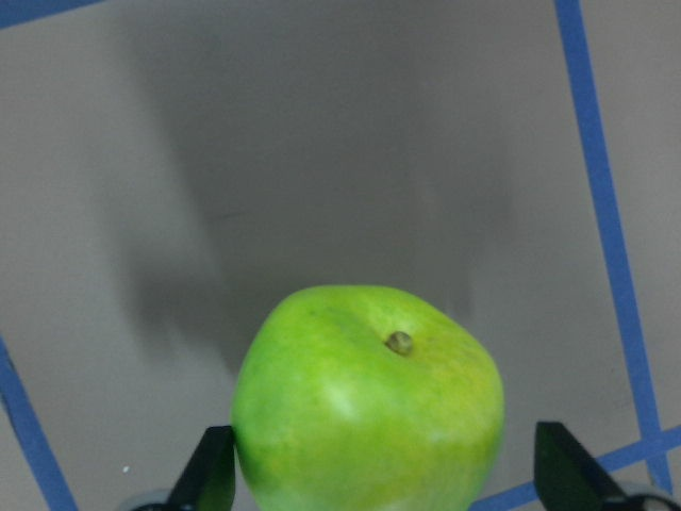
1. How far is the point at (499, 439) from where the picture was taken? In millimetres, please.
About 150 mm.
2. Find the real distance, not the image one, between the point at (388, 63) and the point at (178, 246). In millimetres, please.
It comes to 100 mm.
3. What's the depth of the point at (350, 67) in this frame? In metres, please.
The depth is 0.174 m.
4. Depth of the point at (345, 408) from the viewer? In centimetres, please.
Roughly 12.9 cm.
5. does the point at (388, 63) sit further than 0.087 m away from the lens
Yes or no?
yes
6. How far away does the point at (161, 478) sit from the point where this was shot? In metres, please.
0.189 m.
